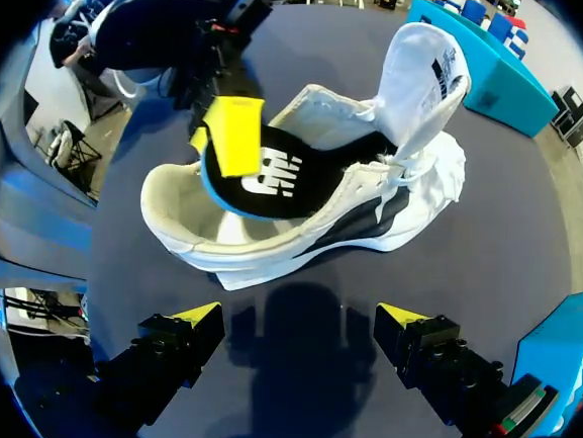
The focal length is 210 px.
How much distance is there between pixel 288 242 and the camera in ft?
0.37

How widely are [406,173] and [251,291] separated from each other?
16.2 cm

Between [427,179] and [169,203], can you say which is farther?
[427,179]

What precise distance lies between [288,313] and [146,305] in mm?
165

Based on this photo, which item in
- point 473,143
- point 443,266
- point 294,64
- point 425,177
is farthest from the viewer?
point 294,64

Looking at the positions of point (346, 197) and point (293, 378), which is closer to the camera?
point (346, 197)

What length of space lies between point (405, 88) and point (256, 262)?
13.2 cm

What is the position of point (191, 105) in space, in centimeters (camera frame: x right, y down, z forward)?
(-6.7, -7.6, 11.6)

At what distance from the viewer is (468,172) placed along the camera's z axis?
0.698 ft

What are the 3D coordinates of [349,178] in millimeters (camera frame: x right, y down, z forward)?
(26, -19, 94)

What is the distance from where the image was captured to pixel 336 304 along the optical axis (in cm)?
17.9

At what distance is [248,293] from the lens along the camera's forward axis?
0.613 ft

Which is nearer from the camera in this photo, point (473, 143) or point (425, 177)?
point (425, 177)

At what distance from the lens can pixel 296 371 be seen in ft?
0.53

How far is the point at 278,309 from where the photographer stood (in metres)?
0.18

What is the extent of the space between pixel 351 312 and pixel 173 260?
18.9 centimetres

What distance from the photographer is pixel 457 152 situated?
16.0 cm

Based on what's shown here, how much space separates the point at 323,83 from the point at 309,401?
1.313ft

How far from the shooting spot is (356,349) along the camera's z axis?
6.43 inches

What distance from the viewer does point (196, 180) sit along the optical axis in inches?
4.95

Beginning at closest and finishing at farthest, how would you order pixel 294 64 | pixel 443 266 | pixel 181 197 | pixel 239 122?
pixel 239 122 → pixel 181 197 → pixel 443 266 → pixel 294 64

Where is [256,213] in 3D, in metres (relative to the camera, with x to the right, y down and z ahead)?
(-0.019, -0.003, 0.111)

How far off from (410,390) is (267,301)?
18.3 cm
